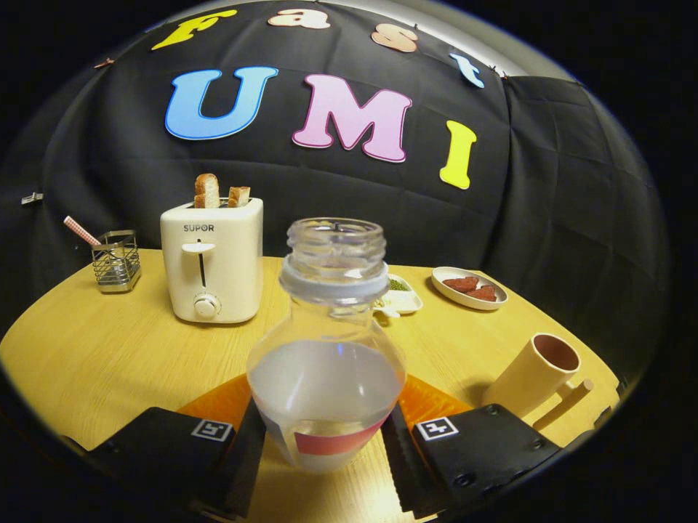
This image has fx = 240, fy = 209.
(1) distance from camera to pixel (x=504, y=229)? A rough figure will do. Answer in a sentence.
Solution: Looking through the camera, pixel (x=504, y=229) is about 93 cm away.
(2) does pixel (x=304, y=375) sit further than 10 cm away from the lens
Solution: no
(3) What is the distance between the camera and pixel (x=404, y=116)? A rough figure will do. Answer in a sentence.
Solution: Pixel (x=404, y=116) is at a depth of 61 cm.
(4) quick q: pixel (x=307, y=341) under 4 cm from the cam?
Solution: no
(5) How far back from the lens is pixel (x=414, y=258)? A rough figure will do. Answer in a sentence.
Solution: Seen from the camera, pixel (x=414, y=258) lies at a depth of 81 cm.
